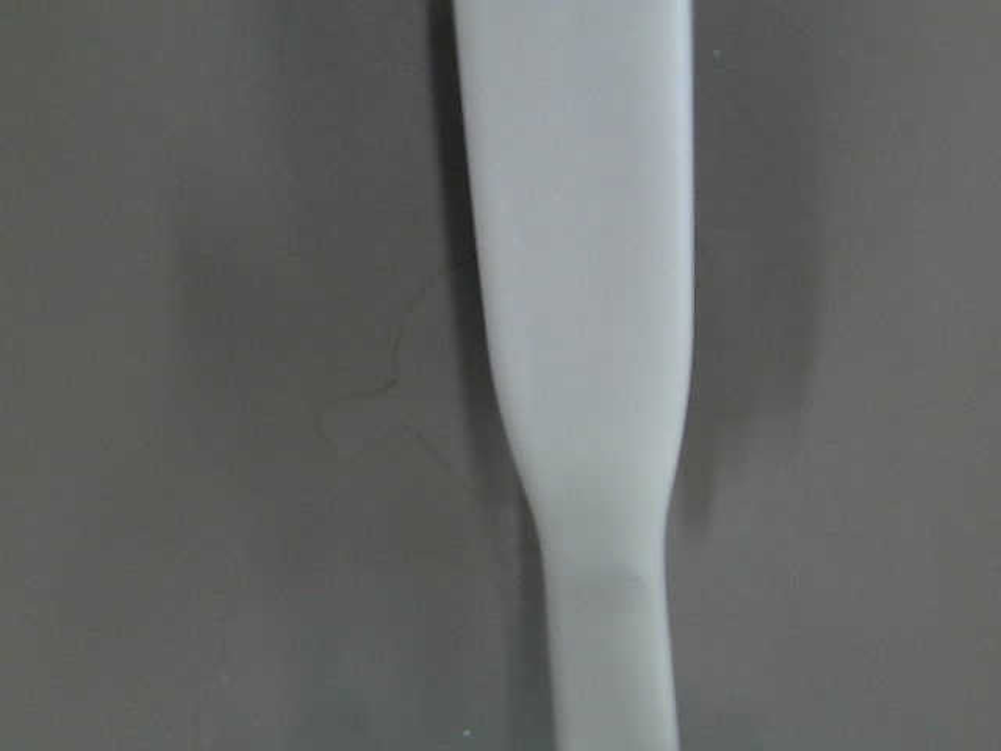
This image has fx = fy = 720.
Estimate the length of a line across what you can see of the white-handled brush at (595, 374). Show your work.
True size ≈ 4.4 cm
Endpoints: (495, 376), (689, 374)
Size in the image = √((689 − 495)² + (376 − 374)²) = 194 px
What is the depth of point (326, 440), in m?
0.19
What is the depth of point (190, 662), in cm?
20.8
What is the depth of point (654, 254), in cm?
15.1
